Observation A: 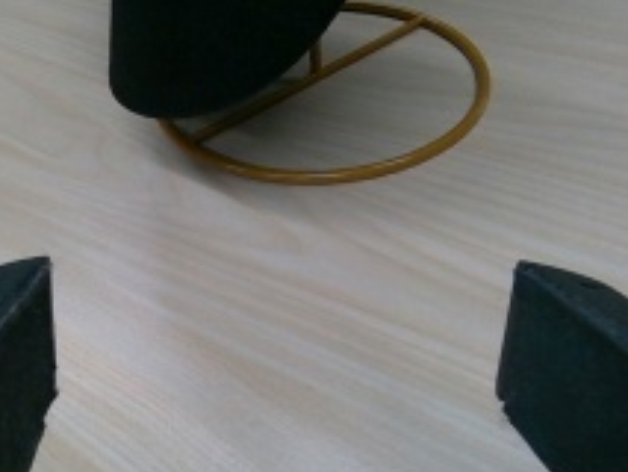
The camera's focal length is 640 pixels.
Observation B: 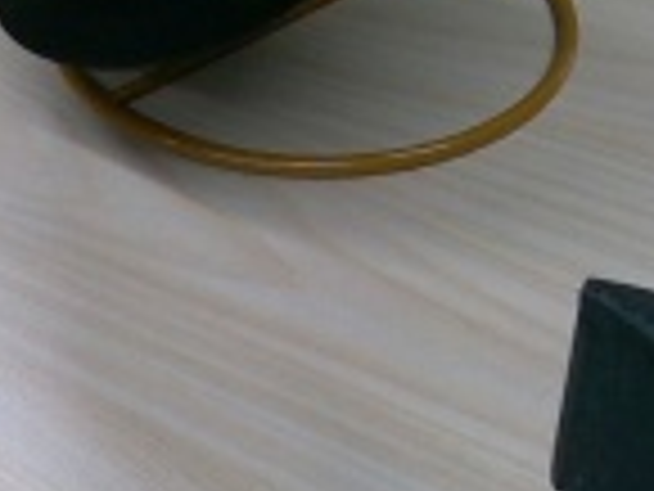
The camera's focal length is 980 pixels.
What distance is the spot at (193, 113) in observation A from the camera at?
~0.216 m

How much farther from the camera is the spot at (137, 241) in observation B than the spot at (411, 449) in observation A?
0.056 m

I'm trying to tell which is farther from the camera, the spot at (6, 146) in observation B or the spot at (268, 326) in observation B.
the spot at (6, 146) in observation B

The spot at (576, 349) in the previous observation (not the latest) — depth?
~0.087 m

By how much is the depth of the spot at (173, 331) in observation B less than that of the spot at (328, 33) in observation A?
0.136 m

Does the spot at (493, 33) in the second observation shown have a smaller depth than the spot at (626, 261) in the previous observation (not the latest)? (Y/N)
N

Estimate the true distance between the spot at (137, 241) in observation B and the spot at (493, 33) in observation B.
~0.134 m

